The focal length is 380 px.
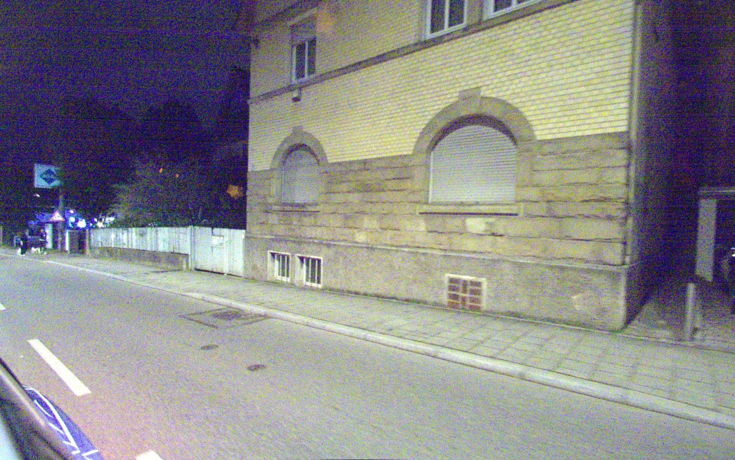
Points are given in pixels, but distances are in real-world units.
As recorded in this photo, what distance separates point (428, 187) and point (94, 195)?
30.3 meters

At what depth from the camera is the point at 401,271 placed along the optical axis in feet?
24.4

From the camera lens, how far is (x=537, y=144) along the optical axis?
5813mm

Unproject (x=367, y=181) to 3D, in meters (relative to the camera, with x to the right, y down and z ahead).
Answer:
(0.12, -0.96, 8.07)

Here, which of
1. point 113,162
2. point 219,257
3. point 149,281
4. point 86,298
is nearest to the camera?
point 86,298

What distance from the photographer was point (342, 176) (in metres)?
8.59

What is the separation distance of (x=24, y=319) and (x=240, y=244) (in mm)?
5498

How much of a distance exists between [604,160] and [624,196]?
54 centimetres

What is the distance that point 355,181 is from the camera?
8317 millimetres

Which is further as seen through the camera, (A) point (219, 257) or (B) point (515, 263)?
(A) point (219, 257)

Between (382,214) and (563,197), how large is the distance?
3.38 meters

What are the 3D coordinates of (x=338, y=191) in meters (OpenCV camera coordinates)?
(-0.53, -0.83, 8.66)

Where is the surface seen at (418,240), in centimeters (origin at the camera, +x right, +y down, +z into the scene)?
(108, 21, 721)

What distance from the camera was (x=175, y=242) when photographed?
14241 mm

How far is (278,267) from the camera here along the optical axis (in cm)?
1051

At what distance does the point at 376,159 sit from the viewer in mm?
7885

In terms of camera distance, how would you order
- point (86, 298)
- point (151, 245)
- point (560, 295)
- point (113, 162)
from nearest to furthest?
point (560, 295), point (86, 298), point (151, 245), point (113, 162)

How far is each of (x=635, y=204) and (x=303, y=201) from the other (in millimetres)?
6927

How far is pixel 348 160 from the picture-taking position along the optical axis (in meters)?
8.48

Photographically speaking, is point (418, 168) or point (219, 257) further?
point (219, 257)

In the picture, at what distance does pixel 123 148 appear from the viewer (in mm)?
29137

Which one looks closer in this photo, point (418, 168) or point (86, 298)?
point (418, 168)

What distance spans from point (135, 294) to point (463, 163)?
799 cm
